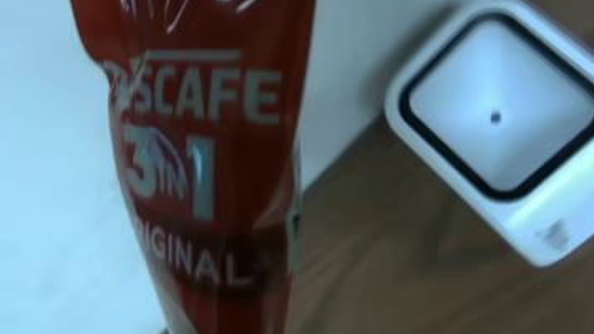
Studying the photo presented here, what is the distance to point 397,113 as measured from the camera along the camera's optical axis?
309mm

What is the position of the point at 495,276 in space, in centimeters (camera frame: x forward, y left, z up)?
(34.1, -12.0, -6.8)

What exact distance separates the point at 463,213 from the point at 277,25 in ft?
1.05

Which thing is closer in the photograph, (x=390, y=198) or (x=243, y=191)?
(x=243, y=191)

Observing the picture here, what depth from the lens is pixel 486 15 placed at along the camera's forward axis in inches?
11.72

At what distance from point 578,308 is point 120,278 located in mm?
299

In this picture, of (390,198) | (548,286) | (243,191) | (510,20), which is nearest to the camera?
(243,191)

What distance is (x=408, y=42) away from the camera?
37.6 cm

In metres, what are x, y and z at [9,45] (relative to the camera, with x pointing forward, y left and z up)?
(0.245, 0.136, 0.058)

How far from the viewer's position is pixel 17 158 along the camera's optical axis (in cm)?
28.2

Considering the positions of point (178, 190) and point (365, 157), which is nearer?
point (178, 190)

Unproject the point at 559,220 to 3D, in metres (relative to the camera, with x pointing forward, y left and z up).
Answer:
(0.289, -0.132, -0.028)

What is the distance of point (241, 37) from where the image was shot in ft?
0.21

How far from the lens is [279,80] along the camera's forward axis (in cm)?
6.6

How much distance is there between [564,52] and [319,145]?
0.17 meters

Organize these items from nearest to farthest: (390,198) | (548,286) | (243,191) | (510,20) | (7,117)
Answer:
(243,191) < (7,117) < (510,20) < (548,286) < (390,198)

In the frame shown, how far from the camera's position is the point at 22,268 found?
13.10 inches

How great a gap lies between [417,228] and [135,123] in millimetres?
325

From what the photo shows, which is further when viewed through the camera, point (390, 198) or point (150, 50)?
point (390, 198)

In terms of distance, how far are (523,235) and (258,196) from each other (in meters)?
0.25

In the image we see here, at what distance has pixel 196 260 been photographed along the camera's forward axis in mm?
67

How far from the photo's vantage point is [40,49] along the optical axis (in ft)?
0.83

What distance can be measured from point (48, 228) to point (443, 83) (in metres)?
0.25
